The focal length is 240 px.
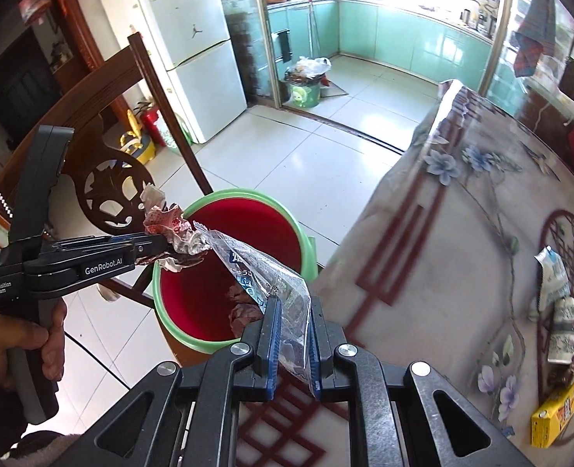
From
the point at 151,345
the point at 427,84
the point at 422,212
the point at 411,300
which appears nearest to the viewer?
the point at 411,300

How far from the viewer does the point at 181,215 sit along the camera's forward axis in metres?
0.222

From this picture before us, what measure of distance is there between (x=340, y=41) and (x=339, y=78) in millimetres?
769

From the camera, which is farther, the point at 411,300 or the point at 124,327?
the point at 124,327

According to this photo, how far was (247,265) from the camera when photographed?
5.74 inches

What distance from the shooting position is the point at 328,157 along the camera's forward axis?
130.1 centimetres

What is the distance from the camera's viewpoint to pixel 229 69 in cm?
127.1

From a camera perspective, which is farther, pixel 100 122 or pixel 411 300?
pixel 100 122

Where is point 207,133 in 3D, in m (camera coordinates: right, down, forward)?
(-0.532, -0.674, 1.444)

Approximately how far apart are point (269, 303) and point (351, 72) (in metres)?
2.432

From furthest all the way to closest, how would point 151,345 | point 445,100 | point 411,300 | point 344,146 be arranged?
point 344,146, point 151,345, point 445,100, point 411,300

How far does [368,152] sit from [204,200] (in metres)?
1.182

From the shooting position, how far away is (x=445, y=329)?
17.8cm

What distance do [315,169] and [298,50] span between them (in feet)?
4.215

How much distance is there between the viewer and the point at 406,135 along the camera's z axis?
1351 millimetres

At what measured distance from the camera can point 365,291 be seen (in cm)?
20.8

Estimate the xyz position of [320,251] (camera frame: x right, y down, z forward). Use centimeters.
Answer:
(14.7, 7.8, 103.2)

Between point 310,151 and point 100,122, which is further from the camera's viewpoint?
point 310,151

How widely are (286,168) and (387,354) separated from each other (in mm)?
1215

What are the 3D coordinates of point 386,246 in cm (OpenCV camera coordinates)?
(10.0, 1.3, 22.6)

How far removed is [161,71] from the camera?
0.993 meters

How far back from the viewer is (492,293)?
7.24 inches

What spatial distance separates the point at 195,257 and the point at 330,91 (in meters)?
1.895
